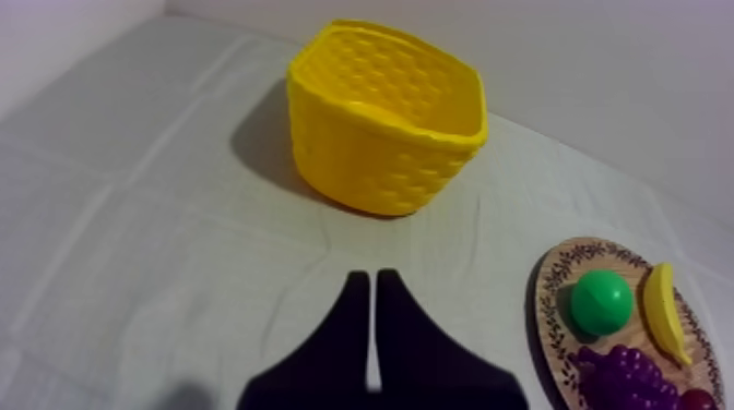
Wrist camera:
The spot at (153, 383) has a depth from the camera of 9.1 inches.
Between the spot at (727, 148) and the spot at (358, 31), the one that lies farther from the camera is the spot at (727, 148).
The camera is separated from the spot at (603, 108) by 25.4 inches.
Relative to the camera, the spot at (527, 125) sits at a depth of 27.4 inches.
From the look of it, the spot at (651, 183) is 28.1 inches from the camera.
From the viewpoint of this photo, the spot at (107, 46) is 21.3 inches away.
